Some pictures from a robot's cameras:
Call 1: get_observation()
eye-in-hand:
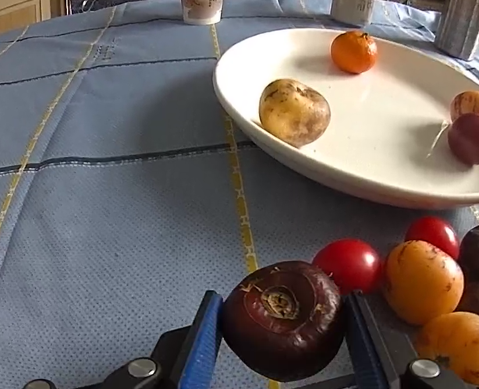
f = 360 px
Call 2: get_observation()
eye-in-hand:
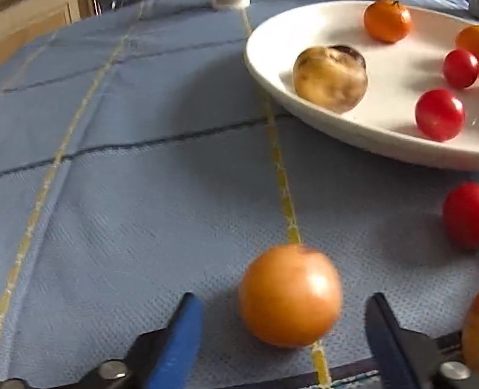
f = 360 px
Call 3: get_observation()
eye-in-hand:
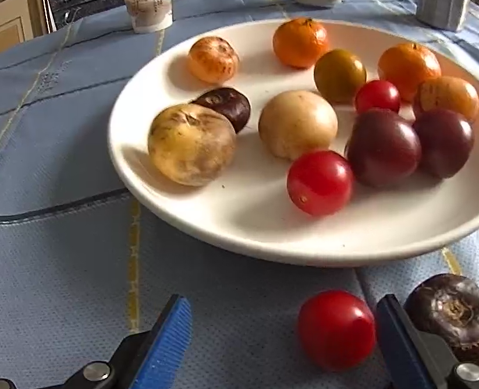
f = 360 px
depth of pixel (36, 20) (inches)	38.6
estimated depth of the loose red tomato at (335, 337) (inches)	4.5
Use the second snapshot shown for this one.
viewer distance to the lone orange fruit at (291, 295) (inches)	4.5
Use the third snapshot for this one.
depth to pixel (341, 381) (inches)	4.9
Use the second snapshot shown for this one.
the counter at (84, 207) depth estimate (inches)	7.9
